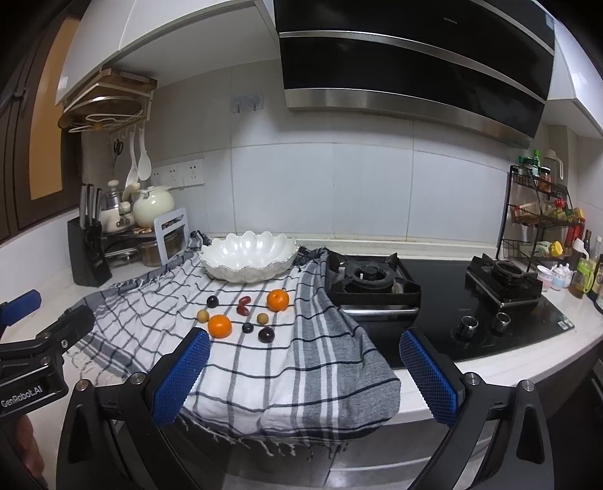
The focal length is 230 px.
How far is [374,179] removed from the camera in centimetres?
68.3

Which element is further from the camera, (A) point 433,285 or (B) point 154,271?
(B) point 154,271

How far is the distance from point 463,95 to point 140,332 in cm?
101.6

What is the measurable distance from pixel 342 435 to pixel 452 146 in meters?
0.848

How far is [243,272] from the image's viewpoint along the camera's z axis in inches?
20.49

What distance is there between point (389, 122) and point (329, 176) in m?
0.270

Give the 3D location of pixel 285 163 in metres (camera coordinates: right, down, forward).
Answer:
(-0.062, -0.302, 0.688)

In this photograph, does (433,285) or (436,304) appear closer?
(436,304)

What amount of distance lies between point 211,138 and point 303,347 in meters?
0.704

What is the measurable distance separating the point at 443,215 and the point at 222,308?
2.472 feet

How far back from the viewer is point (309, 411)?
0.847 feet

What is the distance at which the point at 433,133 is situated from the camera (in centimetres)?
59.7

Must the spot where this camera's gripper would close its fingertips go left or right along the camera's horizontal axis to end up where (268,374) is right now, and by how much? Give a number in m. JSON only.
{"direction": "left", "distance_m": 0.056}

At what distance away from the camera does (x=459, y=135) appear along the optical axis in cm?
58.2

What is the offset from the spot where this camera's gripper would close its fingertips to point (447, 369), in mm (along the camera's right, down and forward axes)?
(57, 8, -56)

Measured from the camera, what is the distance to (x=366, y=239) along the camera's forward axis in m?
0.763

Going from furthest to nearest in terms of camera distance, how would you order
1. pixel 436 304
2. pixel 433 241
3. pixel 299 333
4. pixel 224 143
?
1. pixel 433 241
2. pixel 224 143
3. pixel 436 304
4. pixel 299 333

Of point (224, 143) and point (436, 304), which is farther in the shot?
point (224, 143)

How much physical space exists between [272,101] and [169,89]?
1.413 ft

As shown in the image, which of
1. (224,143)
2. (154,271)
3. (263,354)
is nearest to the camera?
(263,354)

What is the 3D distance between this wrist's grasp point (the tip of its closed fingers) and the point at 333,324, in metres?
0.290

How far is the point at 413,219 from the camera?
0.721m

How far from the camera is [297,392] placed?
285 mm

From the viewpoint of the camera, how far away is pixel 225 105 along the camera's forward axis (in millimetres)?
616

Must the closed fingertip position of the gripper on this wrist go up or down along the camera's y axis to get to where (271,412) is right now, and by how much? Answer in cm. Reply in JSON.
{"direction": "down", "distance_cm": 16.6}

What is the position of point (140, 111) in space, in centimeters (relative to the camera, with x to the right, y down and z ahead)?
(-55.6, -50.1, 51.4)

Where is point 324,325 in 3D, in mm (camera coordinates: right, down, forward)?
(35, 121, 408)
